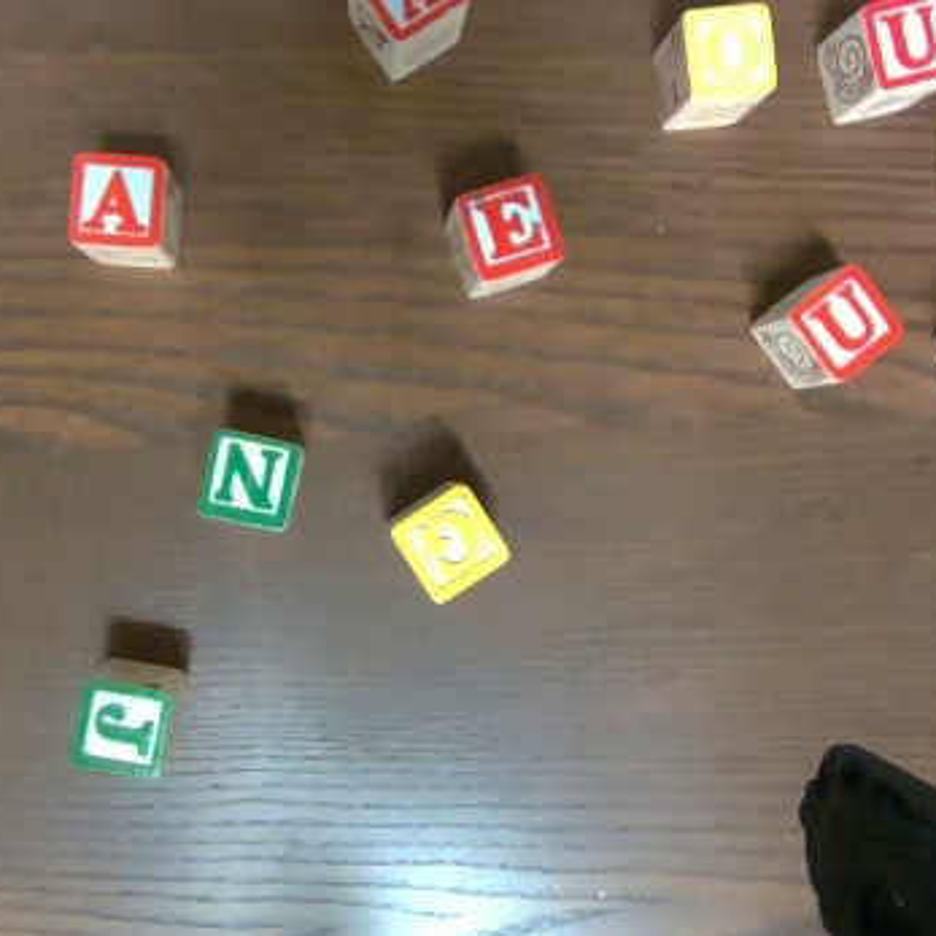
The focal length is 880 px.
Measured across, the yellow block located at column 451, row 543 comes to 3.0 cm.
